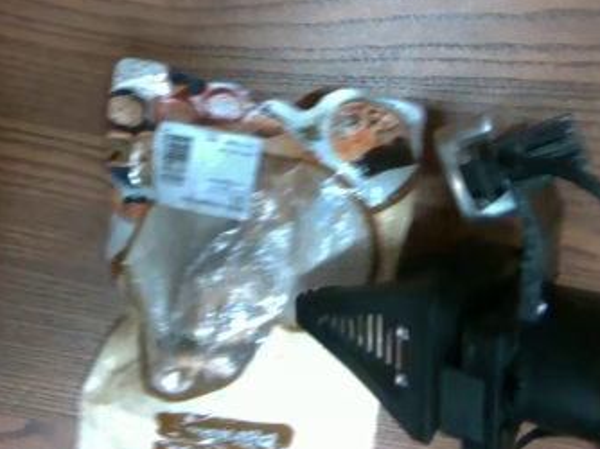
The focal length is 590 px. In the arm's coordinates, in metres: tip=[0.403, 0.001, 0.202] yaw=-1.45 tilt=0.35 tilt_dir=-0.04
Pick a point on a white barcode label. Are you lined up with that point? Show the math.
White barcode label: at (205, 158)
Where the gripper would land: (261, 168)
Error right in the picture ~ -0.027 m
Error up in the picture ~ 0.004 m
Picture right, in the arm's axes = (cos(yaw), sin(yaw)) = (cos(-1.45), sin(-1.45)) = (0.121, -0.993)
Picture up, in the arm's axes = (-sin(yaw), cos(yaw)) = (0.993, 0.121)
Move = error right * picture right + error up * picture up = -0.027 * (0.121, -0.993) + 0.004 * (0.993, 0.121) = (0.001, 0.027) m
New position = tip + move = (0.403, 0.001) + (0.001, 0.027) = (0.404, 0.028) m
Distance to move = sqrt(0.001**2 + 0.027**2) = 0.027 m
Lined up (within 0.02 m)? 0.027 >= 0.02, so no
